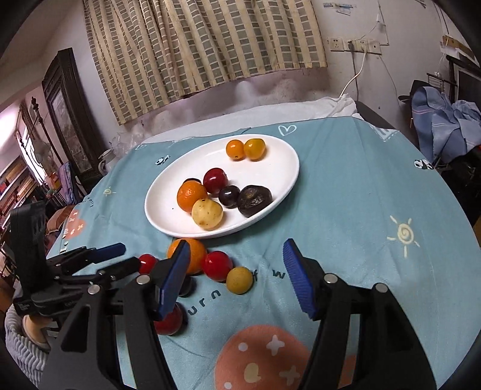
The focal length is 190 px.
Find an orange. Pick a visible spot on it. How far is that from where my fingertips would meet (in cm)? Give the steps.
Where the fingertips would meet: at (239, 246), depth ~ 12.9 cm
Orange: at (191, 191), depth ~ 24.7 cm
Forward = object depth - fingertip depth = 24.7 - 12.9 = 11.8 cm
Right of the fingertips ~ -6.5 cm
Down from the fingertips ~ -4.3 cm
Total distance = sqrt(forward**2 + right**2 + down**2) = sqrt(11.8**2 + (-6.5)**2 + (-4.3)**2) = 14.1 cm
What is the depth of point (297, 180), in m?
0.26
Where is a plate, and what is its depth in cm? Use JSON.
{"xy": [276, 172], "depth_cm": 28.7}
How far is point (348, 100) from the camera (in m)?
0.41
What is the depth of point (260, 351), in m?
0.11
